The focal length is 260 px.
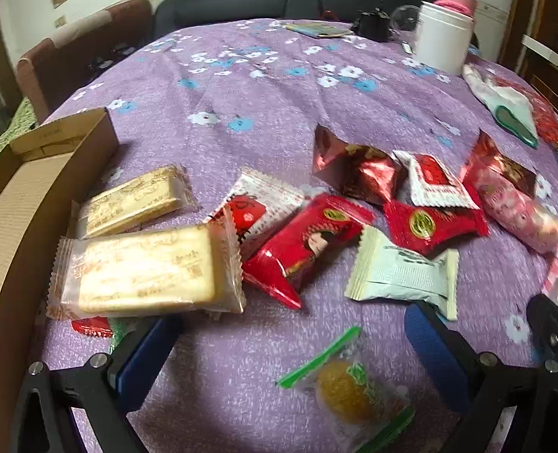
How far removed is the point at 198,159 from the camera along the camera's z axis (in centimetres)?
17.7

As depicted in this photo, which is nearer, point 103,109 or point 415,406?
point 415,406

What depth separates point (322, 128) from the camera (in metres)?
0.150

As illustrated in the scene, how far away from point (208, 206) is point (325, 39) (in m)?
0.381

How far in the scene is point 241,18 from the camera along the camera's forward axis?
106.4cm

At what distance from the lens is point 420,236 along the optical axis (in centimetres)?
11.6

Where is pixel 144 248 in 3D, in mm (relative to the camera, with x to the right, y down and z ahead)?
(-57, 9, 100)

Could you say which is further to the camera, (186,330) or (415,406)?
(186,330)

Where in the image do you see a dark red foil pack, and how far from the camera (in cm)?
[356, 170], 14.0 cm

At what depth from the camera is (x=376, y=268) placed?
0.364 ft

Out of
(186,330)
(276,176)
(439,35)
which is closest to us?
(186,330)

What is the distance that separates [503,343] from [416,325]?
2.51 inches

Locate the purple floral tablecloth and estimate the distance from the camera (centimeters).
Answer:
[253, 108], 21.1 centimeters

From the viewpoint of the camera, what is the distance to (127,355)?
0.069m

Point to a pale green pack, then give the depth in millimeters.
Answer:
(403, 273), 106 millimeters

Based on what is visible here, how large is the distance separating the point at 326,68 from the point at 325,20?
987 millimetres

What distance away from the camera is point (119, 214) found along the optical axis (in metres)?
0.140

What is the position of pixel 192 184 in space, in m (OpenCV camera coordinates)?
(-0.056, -0.027, 0.164)

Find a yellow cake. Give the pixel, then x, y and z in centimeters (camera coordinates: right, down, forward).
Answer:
(349, 393), at (2.4, 6.1, 7.9)

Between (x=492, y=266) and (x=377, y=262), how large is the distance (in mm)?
82

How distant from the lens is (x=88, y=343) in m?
0.102
